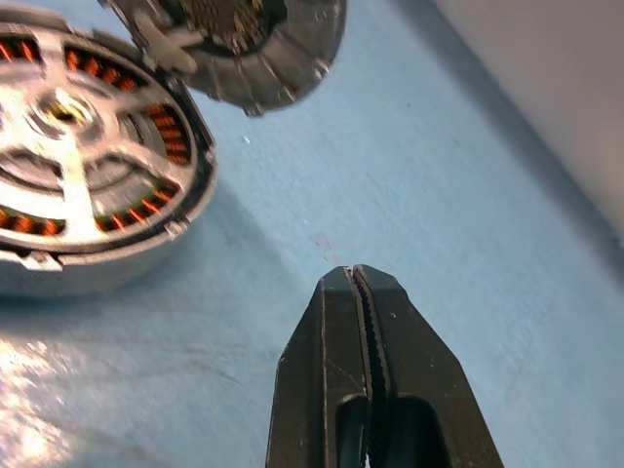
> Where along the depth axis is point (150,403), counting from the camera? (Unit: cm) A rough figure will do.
The camera is 12 centimeters from point (150,403).
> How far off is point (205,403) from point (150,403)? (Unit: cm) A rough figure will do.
Around 2 centimeters, point to point.
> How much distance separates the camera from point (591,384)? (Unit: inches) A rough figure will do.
The depth is 10 inches.
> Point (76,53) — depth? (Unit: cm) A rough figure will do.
Roughly 13 centimeters.
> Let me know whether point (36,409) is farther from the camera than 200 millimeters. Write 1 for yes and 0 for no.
0
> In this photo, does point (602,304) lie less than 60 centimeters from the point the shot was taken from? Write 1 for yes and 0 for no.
1
